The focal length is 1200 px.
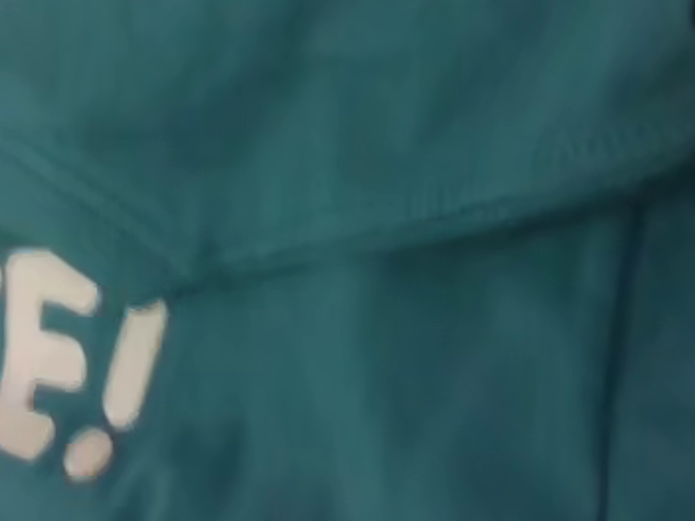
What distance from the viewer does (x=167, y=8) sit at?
288 millimetres

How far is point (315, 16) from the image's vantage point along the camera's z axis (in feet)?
0.902

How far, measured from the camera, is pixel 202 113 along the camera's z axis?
29.4 centimetres

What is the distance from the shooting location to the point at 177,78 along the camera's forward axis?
0.963 feet

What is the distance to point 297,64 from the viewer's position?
0.281m

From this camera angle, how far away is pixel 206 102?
293 millimetres
